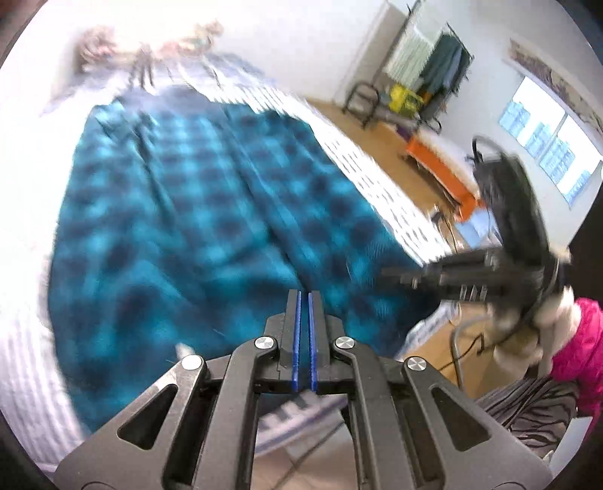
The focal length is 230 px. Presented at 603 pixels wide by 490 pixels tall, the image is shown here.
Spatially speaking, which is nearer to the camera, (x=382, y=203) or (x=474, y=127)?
(x=382, y=203)

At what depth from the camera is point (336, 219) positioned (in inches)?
12.03

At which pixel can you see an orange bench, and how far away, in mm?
(437, 166), 1579 mm

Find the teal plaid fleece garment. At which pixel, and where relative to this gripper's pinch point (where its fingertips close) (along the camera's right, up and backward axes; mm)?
(211, 234), offset (-99, 40, -112)

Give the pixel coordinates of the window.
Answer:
[547, 143]

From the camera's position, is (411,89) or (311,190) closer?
(311,190)

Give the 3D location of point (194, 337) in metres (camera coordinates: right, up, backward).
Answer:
(-0.084, -0.078, -0.158)

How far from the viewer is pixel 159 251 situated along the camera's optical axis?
189mm

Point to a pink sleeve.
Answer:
(580,351)

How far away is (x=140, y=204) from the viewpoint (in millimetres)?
201

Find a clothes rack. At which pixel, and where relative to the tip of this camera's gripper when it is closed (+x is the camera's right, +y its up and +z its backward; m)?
(426, 75), offset (1.387, 1.835, -1.652)

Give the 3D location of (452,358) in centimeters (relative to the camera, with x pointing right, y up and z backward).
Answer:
(58.4, -46.0, -65.7)

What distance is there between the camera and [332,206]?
315 millimetres

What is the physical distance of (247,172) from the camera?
0.329 meters

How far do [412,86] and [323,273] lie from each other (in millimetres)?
2703

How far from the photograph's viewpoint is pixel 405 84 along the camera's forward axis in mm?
1878

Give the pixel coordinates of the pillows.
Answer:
(99, 47)

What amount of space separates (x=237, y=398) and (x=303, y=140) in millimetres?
443

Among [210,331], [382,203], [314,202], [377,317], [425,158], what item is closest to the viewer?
[210,331]

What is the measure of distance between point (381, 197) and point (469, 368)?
828 millimetres

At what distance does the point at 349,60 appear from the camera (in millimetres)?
1860

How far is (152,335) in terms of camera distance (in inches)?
5.51

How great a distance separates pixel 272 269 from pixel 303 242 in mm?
54
